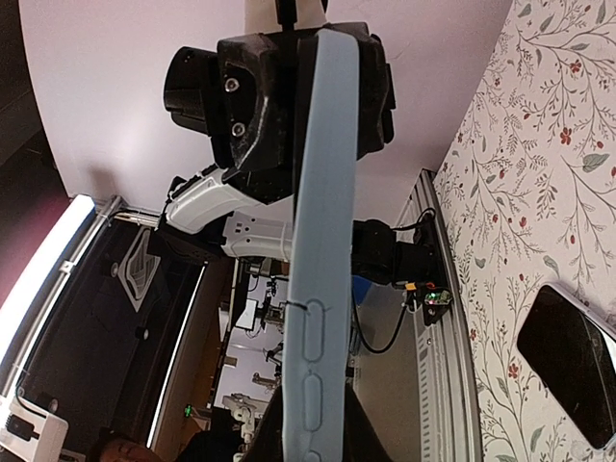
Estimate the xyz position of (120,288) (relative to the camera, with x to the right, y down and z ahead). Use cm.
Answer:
(-248.6, 77.1, 379.7)

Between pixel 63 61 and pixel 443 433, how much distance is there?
959mm

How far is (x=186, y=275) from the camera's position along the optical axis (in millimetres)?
5192

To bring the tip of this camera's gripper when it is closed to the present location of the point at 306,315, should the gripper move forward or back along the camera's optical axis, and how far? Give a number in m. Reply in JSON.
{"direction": "back", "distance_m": 0.031}

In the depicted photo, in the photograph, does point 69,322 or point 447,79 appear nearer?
point 447,79

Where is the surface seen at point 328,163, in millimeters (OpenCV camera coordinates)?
(4, -14, 70)

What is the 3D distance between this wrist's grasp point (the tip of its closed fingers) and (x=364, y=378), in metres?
0.727

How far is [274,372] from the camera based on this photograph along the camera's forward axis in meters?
3.464

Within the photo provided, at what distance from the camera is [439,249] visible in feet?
1.614

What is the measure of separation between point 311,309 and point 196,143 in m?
0.667

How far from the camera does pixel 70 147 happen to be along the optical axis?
26.63 inches

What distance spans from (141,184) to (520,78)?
816mm

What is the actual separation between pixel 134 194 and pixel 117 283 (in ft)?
12.020

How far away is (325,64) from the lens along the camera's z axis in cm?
7.8

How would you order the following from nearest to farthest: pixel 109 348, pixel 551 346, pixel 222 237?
1. pixel 551 346
2. pixel 222 237
3. pixel 109 348

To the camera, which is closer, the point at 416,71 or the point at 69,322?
the point at 416,71

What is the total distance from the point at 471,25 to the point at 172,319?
207.45 inches

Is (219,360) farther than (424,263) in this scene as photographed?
Yes

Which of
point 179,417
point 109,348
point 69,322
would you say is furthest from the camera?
point 179,417

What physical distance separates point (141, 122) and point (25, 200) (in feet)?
7.792

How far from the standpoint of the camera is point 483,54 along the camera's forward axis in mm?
458

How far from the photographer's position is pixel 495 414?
26.8 centimetres

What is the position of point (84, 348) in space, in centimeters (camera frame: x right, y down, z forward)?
(-254.9, 134.8, 294.7)

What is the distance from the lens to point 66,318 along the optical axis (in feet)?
8.822

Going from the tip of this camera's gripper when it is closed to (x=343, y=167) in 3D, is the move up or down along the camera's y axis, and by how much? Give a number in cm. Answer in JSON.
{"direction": "up", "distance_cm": 6.6}

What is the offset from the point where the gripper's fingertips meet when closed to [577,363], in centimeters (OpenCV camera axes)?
(20.2, 4.9, 8.5)

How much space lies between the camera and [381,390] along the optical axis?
61.1 centimetres
